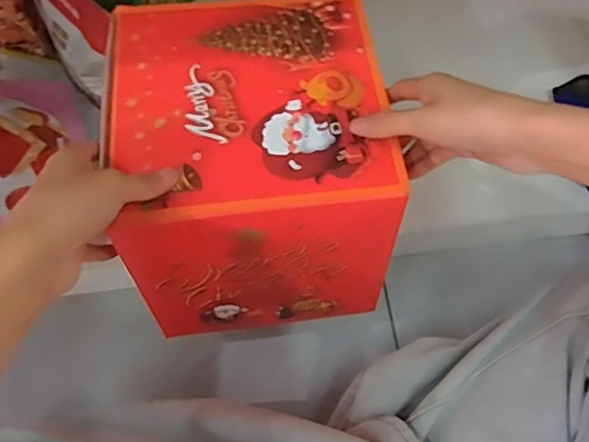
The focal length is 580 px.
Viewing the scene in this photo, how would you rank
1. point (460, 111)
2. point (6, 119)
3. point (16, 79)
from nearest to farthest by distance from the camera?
1. point (460, 111)
2. point (6, 119)
3. point (16, 79)

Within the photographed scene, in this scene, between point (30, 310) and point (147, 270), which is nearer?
point (30, 310)

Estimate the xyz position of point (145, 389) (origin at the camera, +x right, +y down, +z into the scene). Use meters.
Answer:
(-0.154, 0.175, 0.618)

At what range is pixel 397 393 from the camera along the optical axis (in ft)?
1.685

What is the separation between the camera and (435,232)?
2.249 ft

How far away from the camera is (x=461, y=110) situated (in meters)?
0.345

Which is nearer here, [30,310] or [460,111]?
[30,310]

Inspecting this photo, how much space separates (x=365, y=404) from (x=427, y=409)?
0.062 metres

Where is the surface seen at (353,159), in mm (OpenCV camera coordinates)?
(41, -42, 398)

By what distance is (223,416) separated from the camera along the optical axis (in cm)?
44.0

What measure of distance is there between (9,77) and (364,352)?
0.501 meters

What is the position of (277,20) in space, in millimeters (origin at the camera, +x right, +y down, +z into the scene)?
(-14, -162, 471)

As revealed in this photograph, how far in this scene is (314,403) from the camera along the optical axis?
59.6 centimetres

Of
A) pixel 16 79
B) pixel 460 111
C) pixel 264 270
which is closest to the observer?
pixel 460 111

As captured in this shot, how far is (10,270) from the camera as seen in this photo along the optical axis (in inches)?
10.60

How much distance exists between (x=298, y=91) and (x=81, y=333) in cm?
37.9

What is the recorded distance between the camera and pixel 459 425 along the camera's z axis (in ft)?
1.481

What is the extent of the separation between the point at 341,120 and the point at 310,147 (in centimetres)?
3.3

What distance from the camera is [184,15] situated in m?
0.472

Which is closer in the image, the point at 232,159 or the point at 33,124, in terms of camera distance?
the point at 232,159

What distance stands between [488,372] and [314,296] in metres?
0.158

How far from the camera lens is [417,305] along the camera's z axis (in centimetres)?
65.8

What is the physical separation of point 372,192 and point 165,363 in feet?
1.172
